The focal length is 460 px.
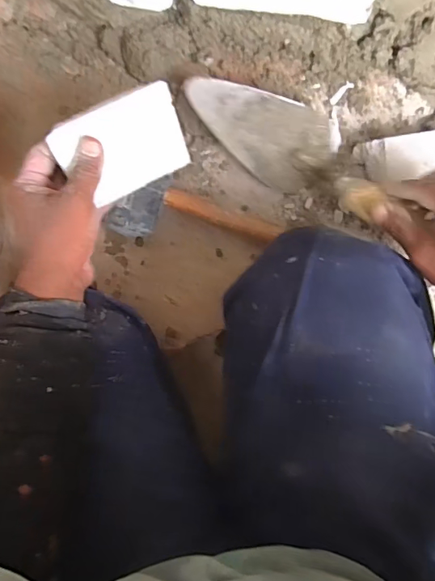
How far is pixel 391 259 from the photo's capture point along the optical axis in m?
0.40

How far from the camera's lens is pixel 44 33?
52.2 centimetres

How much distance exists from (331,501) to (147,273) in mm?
316

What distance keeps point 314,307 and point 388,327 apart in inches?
2.38

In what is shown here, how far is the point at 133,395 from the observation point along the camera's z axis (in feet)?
1.39

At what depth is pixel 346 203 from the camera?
46.0cm

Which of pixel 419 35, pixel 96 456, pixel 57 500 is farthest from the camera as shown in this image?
pixel 419 35

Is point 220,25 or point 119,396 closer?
point 119,396

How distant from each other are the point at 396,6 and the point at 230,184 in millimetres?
235

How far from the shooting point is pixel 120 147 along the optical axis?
1.314ft

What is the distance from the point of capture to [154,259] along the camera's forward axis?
1.807ft

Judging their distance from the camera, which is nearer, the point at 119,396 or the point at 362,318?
the point at 362,318

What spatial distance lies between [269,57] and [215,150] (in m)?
0.12

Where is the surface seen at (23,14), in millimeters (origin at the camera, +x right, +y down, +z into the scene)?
(-218, -310, 519)

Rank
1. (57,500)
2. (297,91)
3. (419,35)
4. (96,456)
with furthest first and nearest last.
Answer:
(297,91) > (419,35) > (96,456) > (57,500)

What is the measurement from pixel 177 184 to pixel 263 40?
0.18 m

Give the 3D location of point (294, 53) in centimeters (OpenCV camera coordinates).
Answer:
(8.5, -26.0, 50.7)

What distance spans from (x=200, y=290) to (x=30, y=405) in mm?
255

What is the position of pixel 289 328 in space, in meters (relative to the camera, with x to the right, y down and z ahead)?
(0.057, 0.031, 0.367)

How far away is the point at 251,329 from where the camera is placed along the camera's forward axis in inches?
15.53

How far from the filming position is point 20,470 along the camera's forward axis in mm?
324

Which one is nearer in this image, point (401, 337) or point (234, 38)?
point (401, 337)

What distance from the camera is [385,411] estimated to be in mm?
351
